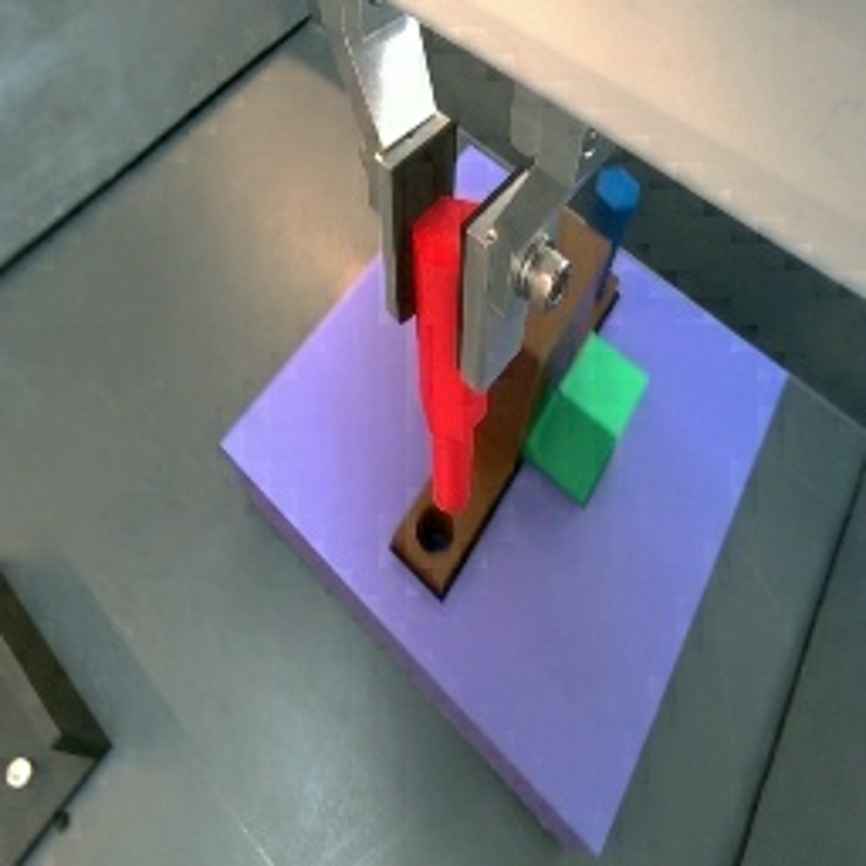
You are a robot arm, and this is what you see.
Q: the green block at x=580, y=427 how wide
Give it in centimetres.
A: Around 3.2 centimetres
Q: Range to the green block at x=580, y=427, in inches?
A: Around 9.4 inches
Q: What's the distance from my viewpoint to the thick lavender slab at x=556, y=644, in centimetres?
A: Around 24.6 centimetres
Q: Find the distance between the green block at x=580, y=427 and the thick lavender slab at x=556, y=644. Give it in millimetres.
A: Around 77 millimetres
